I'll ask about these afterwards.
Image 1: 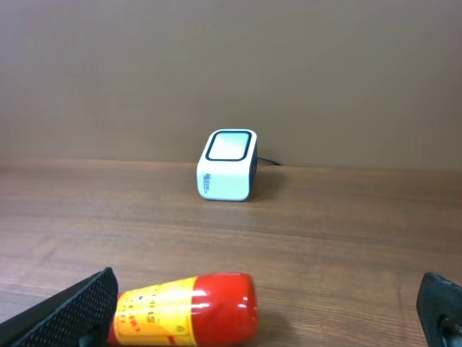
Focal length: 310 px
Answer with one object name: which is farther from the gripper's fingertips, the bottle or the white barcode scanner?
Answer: The white barcode scanner
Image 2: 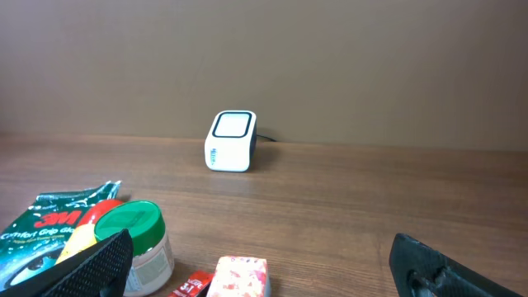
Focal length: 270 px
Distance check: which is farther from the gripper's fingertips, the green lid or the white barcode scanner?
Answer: The white barcode scanner
